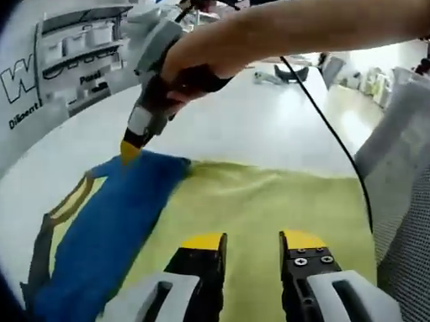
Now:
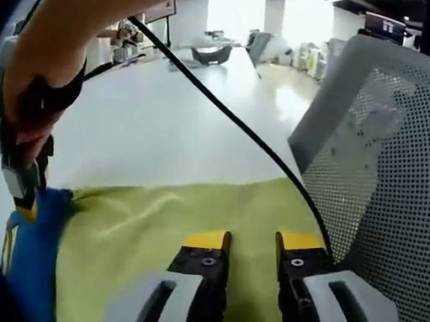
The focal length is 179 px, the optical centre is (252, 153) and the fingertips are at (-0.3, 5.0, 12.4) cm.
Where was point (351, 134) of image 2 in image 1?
[396, 161]
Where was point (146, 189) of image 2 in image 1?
[255, 169]
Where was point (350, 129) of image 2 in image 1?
[397, 157]
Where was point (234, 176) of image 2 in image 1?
[318, 172]
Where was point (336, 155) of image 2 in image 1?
[382, 178]
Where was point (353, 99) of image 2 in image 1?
[401, 134]
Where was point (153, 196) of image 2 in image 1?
[262, 174]
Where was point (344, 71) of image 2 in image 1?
[399, 112]
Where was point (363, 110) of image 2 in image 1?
[407, 144]
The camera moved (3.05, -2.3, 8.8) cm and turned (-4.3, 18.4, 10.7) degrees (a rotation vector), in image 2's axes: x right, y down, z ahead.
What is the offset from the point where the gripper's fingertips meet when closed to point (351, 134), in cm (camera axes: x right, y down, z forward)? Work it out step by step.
In image 1: (396, 161)
Lens distortion: too large to triangulate
Estimated depth ≈ 16.5 cm
Right of the camera ≈ 10.3 cm
Down from the camera ≈ -2.0 cm
Offset = (right, down, depth) − fingertips = (10.3, -2.0, 16.5) − (-0.3, 5.0, 12.4) = (10.6, -7.0, 4.1) cm
Would the fingertips close on that exact spot? no
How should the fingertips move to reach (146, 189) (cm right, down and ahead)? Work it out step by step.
In image 1: (255, 169)
Lens distortion: too large to triangulate
Estimated depth ≈ 14.7 cm
Right of the camera ≈ -10.1 cm
Down from the camera ≈ 3.4 cm
Offset = (right, down, depth) − fingertips = (-10.1, 3.4, 14.7) − (-0.3, 5.0, 12.4) = (-9.8, -1.6, 2.3) cm
Would the fingertips close on that exact spot? no
